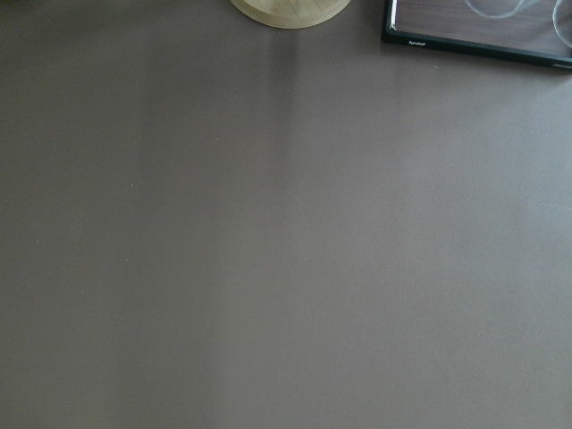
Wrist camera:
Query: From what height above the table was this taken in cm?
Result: Around 38.5 centimeters
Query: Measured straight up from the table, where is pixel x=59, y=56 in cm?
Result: Around 0.0 centimeters
